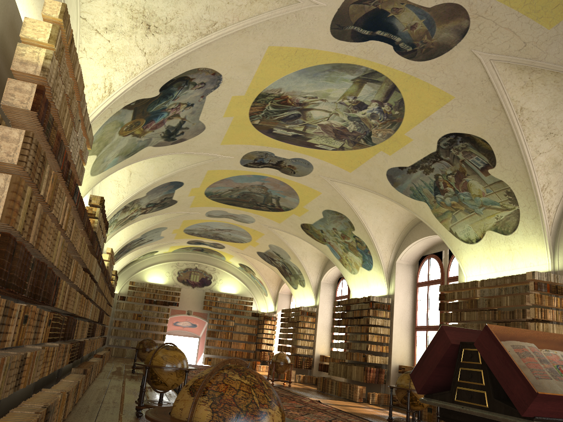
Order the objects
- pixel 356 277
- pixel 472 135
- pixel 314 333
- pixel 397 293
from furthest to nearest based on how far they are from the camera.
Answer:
pixel 314 333 > pixel 356 277 > pixel 397 293 > pixel 472 135

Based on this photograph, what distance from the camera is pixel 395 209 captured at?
17355 millimetres

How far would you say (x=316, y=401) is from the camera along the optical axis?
1558 centimetres

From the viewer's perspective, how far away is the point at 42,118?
16.4 feet

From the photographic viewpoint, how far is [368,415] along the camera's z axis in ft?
45.2

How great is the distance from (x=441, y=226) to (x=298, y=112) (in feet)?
18.8

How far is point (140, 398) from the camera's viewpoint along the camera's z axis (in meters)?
9.44

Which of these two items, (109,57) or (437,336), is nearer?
(437,336)

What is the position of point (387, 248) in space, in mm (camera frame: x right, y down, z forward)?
(4068, 1052, 18738)

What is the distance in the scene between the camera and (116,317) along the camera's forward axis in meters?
32.1

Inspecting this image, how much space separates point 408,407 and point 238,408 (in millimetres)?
8666

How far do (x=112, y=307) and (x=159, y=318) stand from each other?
310 cm

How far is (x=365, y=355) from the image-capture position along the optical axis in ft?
59.1

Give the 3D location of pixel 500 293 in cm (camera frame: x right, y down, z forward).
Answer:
(537, 177, 1194)

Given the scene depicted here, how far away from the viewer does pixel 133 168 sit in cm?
1555

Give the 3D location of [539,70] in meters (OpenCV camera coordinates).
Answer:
(4.81, -2.81, 9.11)

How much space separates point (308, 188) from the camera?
17.9m

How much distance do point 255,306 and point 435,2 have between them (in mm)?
28805

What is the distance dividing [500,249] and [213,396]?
11.4m

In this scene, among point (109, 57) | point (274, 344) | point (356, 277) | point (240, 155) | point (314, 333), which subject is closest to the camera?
point (109, 57)

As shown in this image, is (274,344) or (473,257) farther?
(274,344)

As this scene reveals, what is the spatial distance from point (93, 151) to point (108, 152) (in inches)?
33.0

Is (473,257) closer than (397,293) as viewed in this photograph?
Yes
